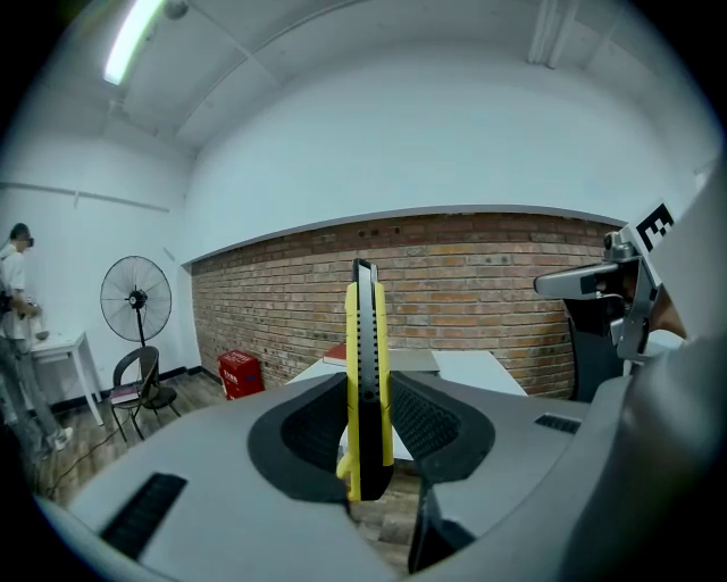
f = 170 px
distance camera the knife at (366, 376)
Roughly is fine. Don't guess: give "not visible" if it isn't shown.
10 cm
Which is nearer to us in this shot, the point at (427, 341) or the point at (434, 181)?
the point at (434, 181)
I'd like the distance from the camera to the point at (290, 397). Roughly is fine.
7 cm
